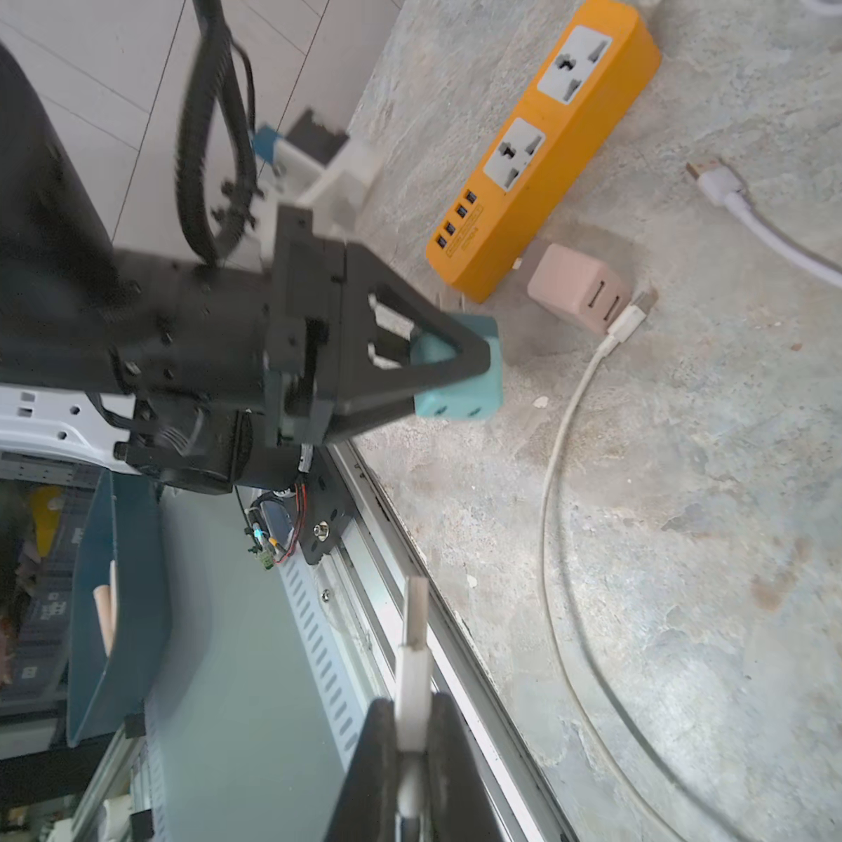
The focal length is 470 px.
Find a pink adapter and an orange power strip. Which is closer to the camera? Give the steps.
Pink adapter: at (576, 285), depth ≈ 23.2 cm
Orange power strip: at (549, 146), depth ≈ 27.1 cm
Comparison: 23.2 < 27.1
Answer: pink adapter
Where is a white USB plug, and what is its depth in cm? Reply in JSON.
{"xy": [415, 657], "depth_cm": 9.5}
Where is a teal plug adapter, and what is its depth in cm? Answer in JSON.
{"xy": [458, 386], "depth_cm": 23.1}
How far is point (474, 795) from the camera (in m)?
0.068
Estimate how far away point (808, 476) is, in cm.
18.4
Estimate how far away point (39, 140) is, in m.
0.134
